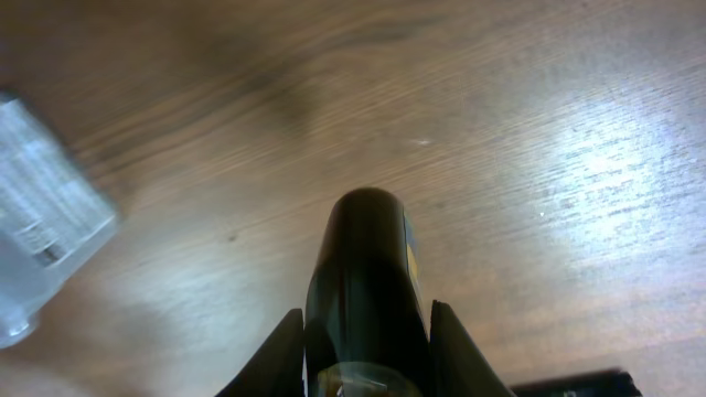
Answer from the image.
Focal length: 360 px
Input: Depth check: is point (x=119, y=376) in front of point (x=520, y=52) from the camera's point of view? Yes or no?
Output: no
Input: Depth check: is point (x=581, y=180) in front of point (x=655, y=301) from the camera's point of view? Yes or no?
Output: yes
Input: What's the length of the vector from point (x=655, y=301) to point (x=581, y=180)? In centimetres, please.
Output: 12
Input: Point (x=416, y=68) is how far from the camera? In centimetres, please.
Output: 20
